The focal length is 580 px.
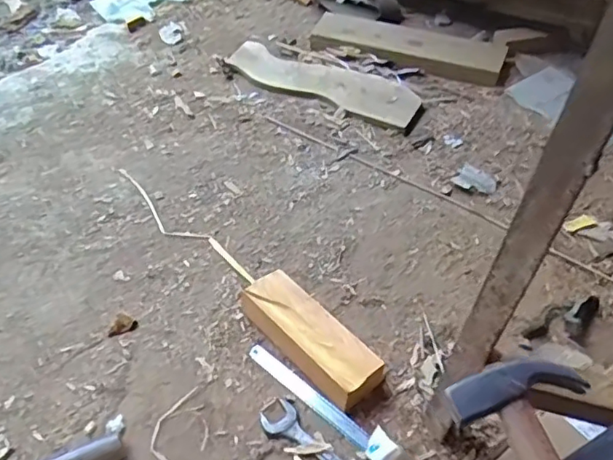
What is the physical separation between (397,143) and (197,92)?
439 mm

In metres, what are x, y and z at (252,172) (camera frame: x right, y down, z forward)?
(-0.099, -0.105, 1.048)

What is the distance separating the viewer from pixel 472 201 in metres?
1.013

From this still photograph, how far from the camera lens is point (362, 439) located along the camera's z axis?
2.311 ft

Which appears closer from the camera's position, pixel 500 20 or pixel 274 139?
pixel 274 139

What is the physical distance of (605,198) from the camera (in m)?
1.044

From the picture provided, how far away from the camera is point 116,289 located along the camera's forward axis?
0.862m

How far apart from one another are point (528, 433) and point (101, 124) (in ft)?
3.343

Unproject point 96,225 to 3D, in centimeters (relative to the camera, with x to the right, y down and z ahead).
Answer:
(-34.8, -0.7, 95.3)

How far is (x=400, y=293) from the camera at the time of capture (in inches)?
33.79

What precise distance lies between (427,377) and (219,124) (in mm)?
652

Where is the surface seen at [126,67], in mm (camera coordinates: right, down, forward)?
(-410, -371, 1311)

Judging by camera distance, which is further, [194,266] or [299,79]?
[299,79]

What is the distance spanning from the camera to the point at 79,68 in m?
1.309

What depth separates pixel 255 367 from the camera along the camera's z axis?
77.7 cm

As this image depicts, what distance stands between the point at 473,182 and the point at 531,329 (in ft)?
1.057

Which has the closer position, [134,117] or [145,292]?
[145,292]

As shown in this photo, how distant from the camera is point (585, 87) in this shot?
0.344 metres

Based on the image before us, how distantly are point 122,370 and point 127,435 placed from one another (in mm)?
93

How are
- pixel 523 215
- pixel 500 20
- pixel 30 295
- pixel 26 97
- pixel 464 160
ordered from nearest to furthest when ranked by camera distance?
pixel 523 215 < pixel 30 295 < pixel 464 160 < pixel 26 97 < pixel 500 20

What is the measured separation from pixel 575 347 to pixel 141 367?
59.7 cm

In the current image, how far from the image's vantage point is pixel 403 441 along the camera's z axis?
69.8cm

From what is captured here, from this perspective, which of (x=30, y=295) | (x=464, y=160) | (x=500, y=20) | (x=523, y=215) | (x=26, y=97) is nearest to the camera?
(x=523, y=215)
